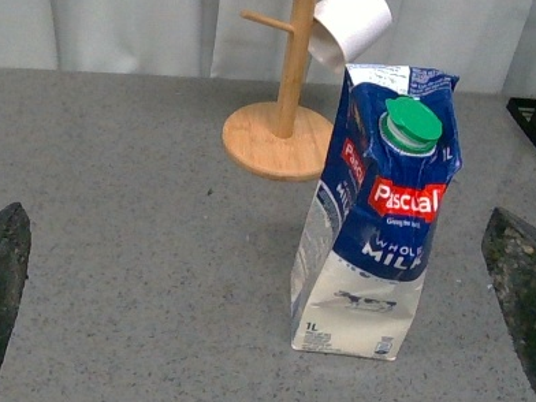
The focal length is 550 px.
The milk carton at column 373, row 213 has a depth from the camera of 29.3 cm.
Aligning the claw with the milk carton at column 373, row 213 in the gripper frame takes 8.3 cm to the right and 12.1 cm down.
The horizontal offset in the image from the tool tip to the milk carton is 8.3 cm to the right.
